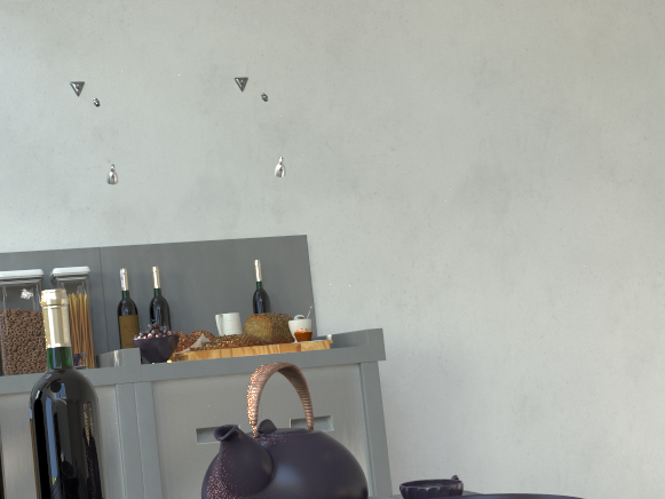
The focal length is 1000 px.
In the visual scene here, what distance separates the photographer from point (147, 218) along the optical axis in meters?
3.51

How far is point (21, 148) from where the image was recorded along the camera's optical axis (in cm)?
338

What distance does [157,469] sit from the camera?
9.30ft

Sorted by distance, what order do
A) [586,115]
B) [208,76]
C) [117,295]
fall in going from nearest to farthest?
[117,295], [208,76], [586,115]

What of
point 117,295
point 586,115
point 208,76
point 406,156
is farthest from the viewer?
point 586,115

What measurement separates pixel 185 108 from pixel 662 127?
195 centimetres

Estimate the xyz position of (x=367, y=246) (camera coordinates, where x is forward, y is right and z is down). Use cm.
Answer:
(380, 13, -1)

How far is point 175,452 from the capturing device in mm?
2885

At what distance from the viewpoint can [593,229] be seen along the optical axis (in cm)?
416

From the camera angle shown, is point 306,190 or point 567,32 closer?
point 306,190

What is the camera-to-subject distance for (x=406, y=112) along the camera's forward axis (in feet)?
12.9

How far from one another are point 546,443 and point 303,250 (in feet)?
3.90

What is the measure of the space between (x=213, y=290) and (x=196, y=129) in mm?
584

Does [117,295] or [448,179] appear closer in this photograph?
[117,295]

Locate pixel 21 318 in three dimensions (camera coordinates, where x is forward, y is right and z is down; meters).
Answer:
(3.17, -1.01, 0.22)

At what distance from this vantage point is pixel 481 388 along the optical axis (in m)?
3.89

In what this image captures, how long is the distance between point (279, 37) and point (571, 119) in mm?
1214

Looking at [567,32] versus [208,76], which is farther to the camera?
[567,32]

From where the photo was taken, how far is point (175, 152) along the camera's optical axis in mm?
3582

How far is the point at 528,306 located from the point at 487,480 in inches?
26.9

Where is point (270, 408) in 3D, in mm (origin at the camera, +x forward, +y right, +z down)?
(3012, -188, 477)

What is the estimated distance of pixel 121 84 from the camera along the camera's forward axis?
140 inches

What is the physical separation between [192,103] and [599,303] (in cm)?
175
